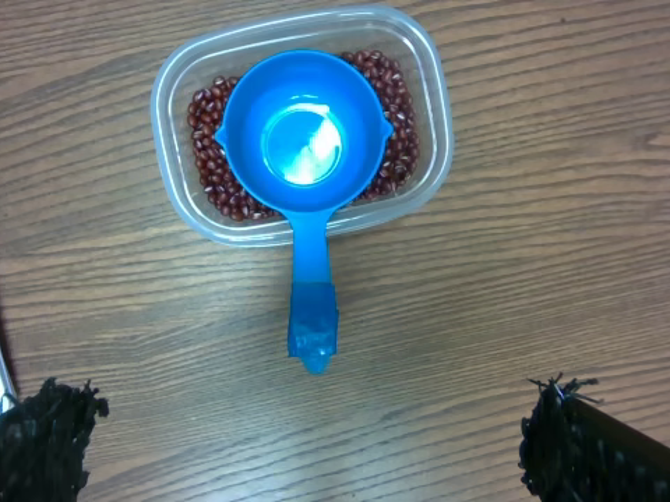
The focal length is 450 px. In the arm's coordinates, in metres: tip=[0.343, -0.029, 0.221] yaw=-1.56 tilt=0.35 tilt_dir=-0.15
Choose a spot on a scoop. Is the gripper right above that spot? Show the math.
Scoop: at (303, 166)
Spot straight below the gripper: (299, 290)
Error right in the image: about 0.003 m
Error up in the image: about 0.070 m
Image right, in the arm's axes = (cos(yaw), sin(yaw)) = (cos(-1.56), sin(-1.56)) = (0.011, -1.000)
Image up, in the arm's axes = (-sin(yaw), cos(yaw)) = (1.000, 0.011)
Move = error right * image right + error up * image up = 0.003 * (0.011, -1.000) + 0.070 * (1.000, 0.011) = (0.070, -0.002) m
Goal = tip + move = (0.343, -0.029) + (0.070, -0.002) = (0.413, -0.031) m
Distance to move = sqrt(0.070^2 + (-0.002)^2) = 0.070 m
Lined up (within 0.02 m)? 0.070 >= 0.02, so no
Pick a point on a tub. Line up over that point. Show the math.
Tub: at (436, 126)
Spot straight below the gripper: (299, 290)
Error right in the image: about 0.074 m
Error up in the image: about 0.089 m
Image right, in the arm's axes = (cos(yaw), sin(yaw)) = (cos(-1.56), sin(-1.56)) = (0.011, -1.000)
Image up, in the arm's axes = (-sin(yaw), cos(yaw)) = (1.000, 0.011)
Move = error right * image right + error up * image up = 0.074 * (0.011, -1.000) + 0.089 * (1.000, 0.011) = (0.090, -0.073) m
Goal = tip + move = (0.343, -0.029) + (0.090, -0.073) = (0.433, -0.102) m
Distance to move = sqrt(0.090^2 + (-0.073)^2) = 0.116 m
Lined up before the move (within 0.02 m)? 0.116 >= 0.02, so no
